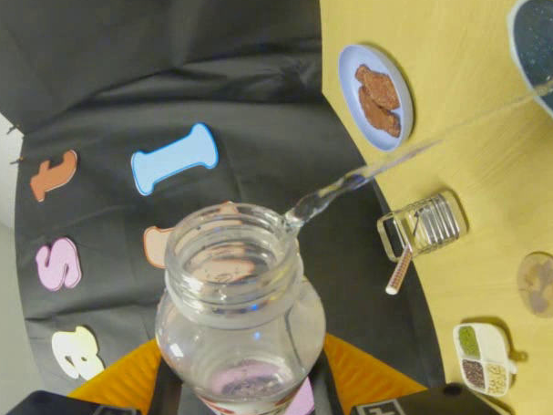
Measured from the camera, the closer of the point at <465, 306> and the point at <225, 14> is the point at <465, 306>.
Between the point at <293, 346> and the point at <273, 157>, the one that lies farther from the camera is the point at <273, 157>.
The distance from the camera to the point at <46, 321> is 82.9cm.
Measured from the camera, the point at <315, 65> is 95.1cm away.
